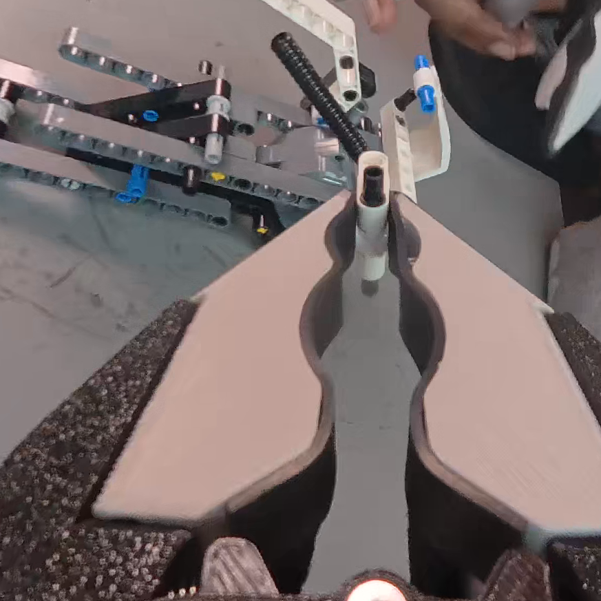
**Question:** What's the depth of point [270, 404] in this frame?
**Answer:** About 0.080 m

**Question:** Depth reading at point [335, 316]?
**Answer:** About 0.110 m

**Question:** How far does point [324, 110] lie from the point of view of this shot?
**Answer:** About 0.175 m

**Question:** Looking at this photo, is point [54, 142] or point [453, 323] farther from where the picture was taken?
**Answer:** Point [54, 142]

